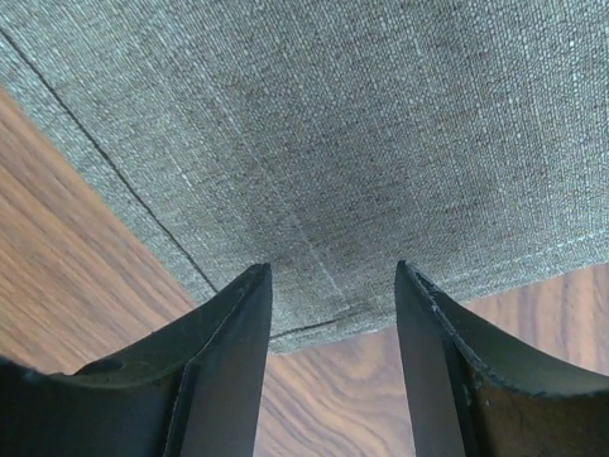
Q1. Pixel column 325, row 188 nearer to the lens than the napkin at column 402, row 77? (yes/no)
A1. no

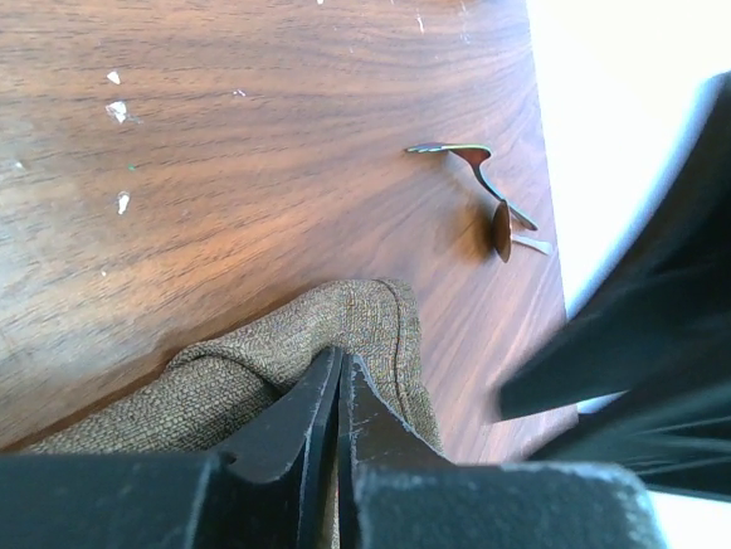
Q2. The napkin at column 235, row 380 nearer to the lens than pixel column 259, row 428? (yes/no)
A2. no

